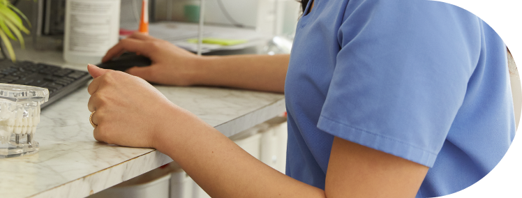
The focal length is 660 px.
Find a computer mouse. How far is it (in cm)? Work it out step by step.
Location: (125, 62)
Edges: (97, 65), (150, 59)
Size in pixels = sqrt((150 - 97)^2 + (65 - 59)^2) = 53 px
Real size: about 10.0 cm
Depth = focal length * real size / size in pixels = 660 * 10.0 / 53 = 124.5 cm
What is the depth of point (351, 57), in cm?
79.8
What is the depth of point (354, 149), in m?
0.818
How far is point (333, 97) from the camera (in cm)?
81.0
